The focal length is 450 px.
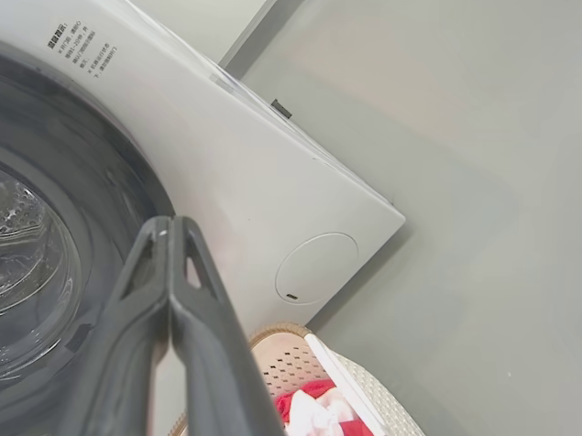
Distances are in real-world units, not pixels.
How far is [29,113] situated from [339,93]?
0.652 meters

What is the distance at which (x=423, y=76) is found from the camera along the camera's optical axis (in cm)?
74.6

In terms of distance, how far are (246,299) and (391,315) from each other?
187 millimetres

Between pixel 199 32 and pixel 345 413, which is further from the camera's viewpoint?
pixel 199 32

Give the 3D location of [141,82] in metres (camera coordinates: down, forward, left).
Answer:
(-0.116, 0.369, 0.126)

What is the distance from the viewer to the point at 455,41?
0.731m

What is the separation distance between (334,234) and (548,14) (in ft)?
1.287

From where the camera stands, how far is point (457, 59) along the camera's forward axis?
28.15 inches

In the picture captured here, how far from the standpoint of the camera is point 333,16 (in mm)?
1007

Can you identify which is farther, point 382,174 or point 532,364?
point 382,174

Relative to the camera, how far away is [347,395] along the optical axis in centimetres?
41.5

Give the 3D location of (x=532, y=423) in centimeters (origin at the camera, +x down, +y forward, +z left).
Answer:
(18.9, 46.4, -21.8)

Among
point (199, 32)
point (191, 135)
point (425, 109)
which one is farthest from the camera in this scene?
point (199, 32)

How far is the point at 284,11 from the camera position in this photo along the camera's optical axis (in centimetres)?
114.4

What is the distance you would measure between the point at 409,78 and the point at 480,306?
38.9 centimetres

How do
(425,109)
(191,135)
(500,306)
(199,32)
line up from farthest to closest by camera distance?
(199,32) > (425,109) > (500,306) > (191,135)

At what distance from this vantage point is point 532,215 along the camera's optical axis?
0.550 m

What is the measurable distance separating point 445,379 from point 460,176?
0.828 ft

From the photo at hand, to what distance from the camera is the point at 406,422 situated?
0.475 meters

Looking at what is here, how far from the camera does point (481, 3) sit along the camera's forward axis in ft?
2.380

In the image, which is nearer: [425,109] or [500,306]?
[500,306]

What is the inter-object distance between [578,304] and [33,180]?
20.31 inches

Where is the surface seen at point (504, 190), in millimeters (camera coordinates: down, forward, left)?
(-31, 582, -240)
